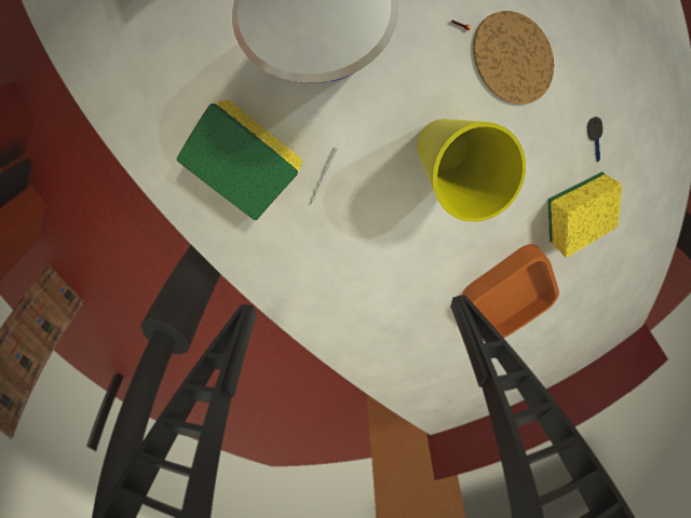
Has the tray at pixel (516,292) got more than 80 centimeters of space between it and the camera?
nope
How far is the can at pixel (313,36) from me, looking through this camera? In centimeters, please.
~8.8 centimeters
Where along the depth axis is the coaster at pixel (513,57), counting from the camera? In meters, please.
~0.163 meters
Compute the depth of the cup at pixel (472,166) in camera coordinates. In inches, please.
~8.4 inches
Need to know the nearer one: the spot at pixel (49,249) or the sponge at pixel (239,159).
the sponge at pixel (239,159)
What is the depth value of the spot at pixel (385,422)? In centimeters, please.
~179.1 centimeters
